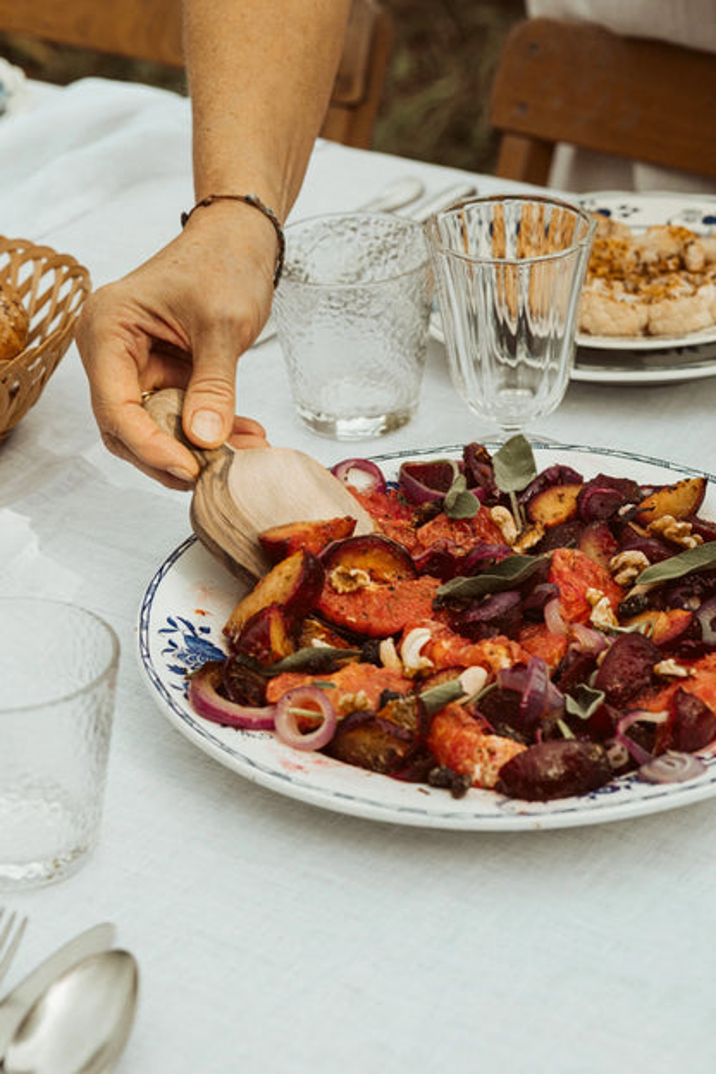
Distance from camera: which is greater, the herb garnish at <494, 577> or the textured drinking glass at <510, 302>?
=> The textured drinking glass
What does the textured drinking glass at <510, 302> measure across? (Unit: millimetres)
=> Approx. 72 millimetres
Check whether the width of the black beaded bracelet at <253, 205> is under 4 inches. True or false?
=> True
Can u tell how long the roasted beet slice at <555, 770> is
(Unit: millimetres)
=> Approx. 44 millimetres
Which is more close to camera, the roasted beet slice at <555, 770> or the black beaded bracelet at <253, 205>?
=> The roasted beet slice
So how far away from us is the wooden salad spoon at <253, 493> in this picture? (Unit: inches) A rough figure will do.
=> Approx. 37 inches
